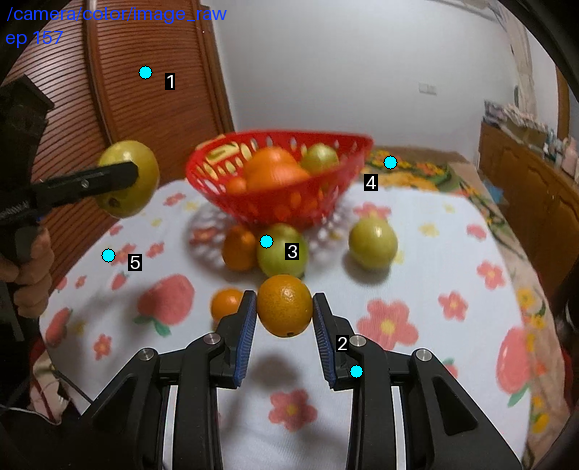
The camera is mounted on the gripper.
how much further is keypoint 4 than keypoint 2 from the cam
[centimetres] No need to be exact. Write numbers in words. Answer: one hundred centimetres
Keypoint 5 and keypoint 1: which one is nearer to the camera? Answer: keypoint 5
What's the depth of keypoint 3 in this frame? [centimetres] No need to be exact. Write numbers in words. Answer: twenty centimetres
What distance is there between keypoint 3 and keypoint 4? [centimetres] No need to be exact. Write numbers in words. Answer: one hundred thirteen centimetres
